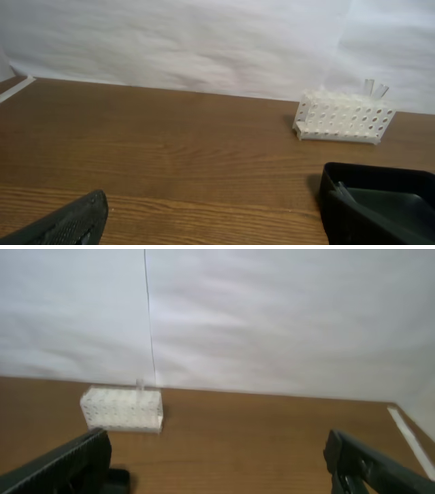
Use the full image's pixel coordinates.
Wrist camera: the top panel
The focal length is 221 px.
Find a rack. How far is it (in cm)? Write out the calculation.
Pixel: (343, 117)
Edges: (297, 107), (394, 113)
Size in the image = √((394 − 297)² + (113 − 107)²) = 97 px
Physical size ≈ 19.0 cm
Distance from the camera = focal length × physical size / size in the image = 221 × 19.0 / 97 = 43.3 cm
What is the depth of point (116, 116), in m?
0.488
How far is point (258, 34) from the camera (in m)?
0.550
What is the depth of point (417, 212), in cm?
32.1
